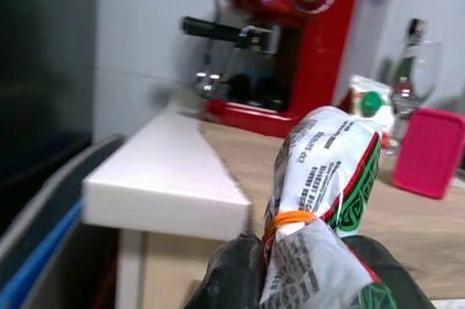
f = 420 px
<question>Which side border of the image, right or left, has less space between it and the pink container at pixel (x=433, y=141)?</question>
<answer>right</answer>
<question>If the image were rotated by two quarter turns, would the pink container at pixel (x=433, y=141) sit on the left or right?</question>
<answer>left</answer>
